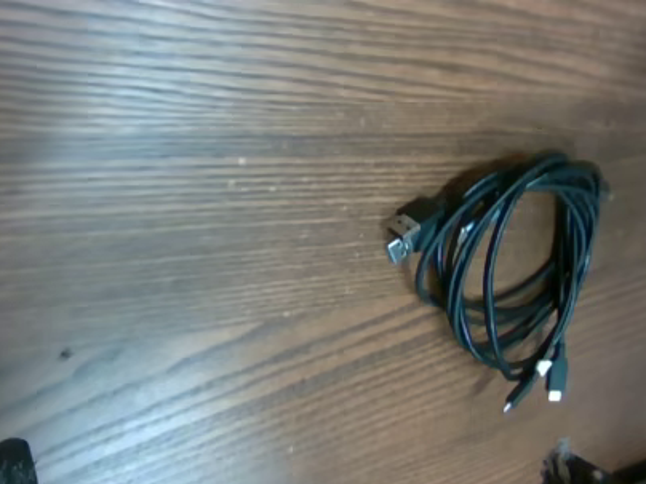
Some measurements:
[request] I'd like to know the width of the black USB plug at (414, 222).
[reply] 23 millimeters or so.
